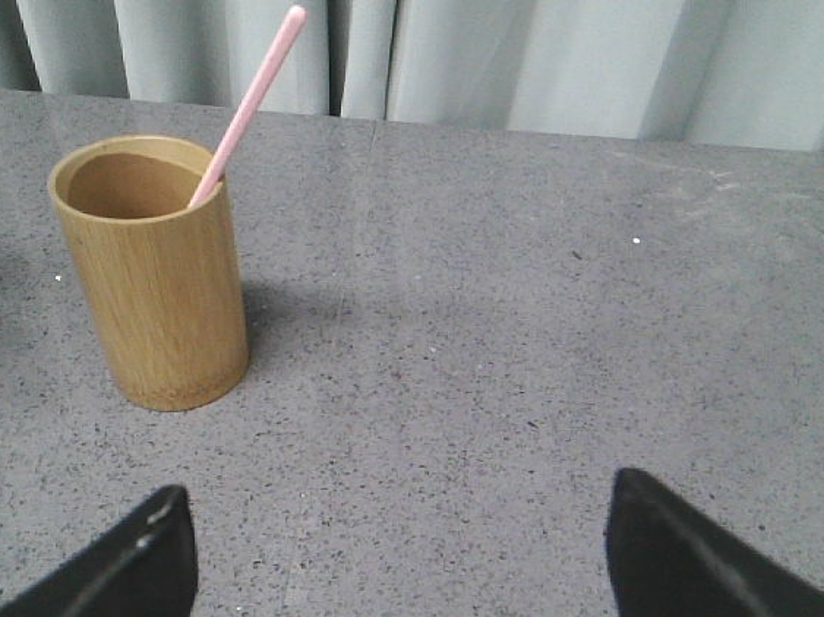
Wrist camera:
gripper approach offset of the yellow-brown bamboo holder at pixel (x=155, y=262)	22 centimetres
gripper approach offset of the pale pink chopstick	25 centimetres
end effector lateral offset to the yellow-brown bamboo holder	12 centimetres to the left
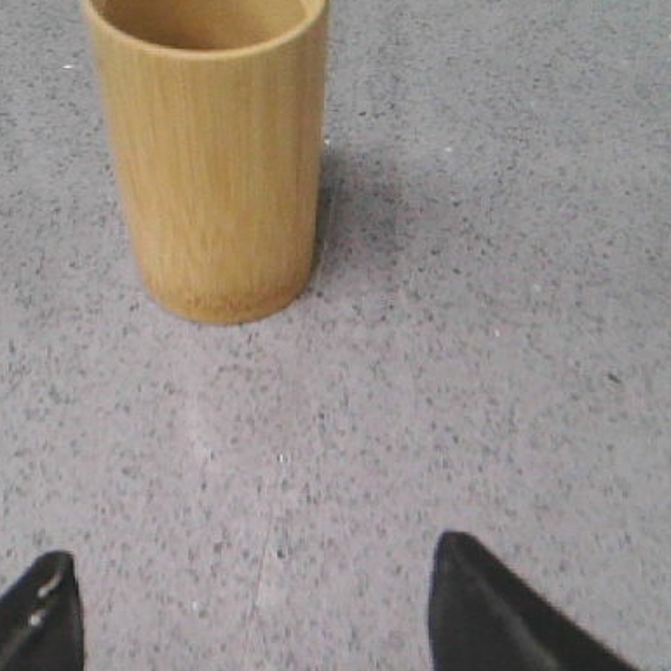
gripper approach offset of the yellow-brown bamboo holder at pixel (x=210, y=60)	17 centimetres
